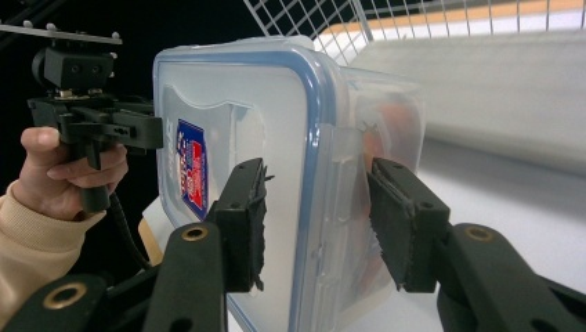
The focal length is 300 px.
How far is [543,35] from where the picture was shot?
312 mm

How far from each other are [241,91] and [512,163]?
240mm

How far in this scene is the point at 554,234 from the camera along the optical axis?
0.205 m

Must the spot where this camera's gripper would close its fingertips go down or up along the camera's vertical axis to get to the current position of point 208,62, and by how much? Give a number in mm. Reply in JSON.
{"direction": "up", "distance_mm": 64}

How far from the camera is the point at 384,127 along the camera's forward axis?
10.8cm

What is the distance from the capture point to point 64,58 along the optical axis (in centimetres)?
24.2

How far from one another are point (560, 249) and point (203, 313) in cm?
24.7

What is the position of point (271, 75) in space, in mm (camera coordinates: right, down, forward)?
(-7, -30, 99)

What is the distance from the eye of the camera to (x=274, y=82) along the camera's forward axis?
99 millimetres

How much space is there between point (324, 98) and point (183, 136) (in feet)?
0.527

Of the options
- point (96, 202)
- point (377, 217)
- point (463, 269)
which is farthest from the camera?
point (96, 202)

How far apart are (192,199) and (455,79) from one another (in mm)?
313

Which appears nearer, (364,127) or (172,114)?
(364,127)

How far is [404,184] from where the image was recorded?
82mm

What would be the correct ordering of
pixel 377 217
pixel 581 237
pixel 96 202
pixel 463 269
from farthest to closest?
pixel 96 202 → pixel 581 237 → pixel 377 217 → pixel 463 269

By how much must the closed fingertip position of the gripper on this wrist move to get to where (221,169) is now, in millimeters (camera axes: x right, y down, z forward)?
(-50, -4, 61)

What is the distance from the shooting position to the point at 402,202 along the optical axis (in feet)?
0.252

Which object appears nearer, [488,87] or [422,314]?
[422,314]

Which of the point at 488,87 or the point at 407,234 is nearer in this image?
the point at 407,234

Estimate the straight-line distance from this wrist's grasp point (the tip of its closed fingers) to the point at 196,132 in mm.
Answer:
112

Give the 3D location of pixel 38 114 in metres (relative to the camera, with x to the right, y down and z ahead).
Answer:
(-0.207, -0.042, 0.243)

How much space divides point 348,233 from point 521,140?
0.242 m

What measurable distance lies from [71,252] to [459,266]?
402 mm

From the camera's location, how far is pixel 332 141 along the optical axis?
0.083 meters

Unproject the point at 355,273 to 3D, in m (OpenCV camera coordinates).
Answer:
(0.023, 0.039, 0.109)

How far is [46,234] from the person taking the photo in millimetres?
303

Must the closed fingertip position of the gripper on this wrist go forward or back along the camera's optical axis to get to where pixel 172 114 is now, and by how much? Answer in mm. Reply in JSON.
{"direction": "forward", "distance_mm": 116}
